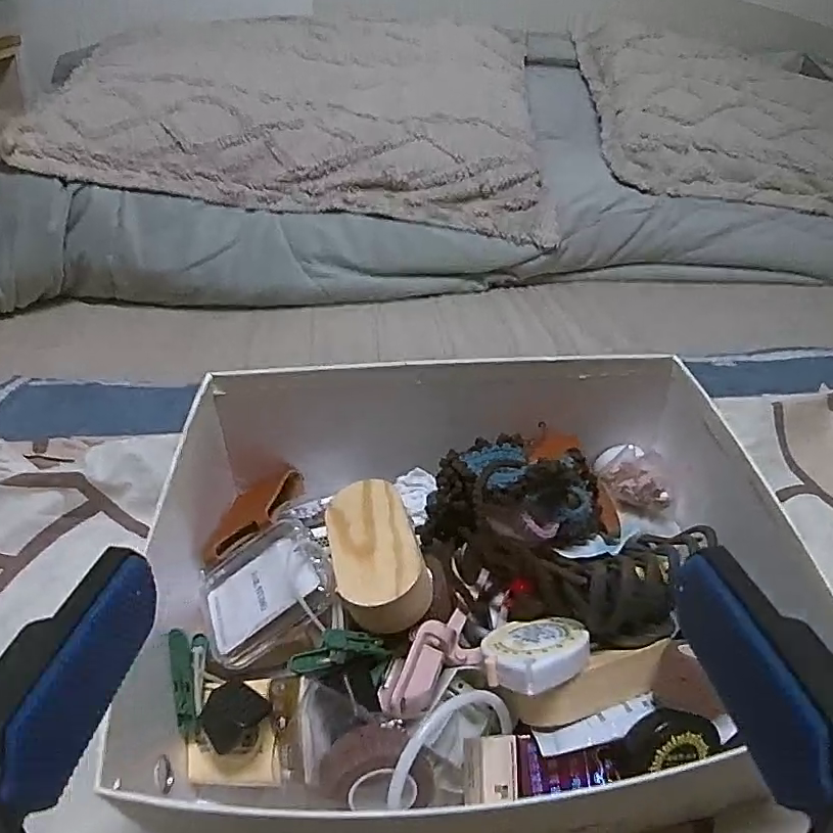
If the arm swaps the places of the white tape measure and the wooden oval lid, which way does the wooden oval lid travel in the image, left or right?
right

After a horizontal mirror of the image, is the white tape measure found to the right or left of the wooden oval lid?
left

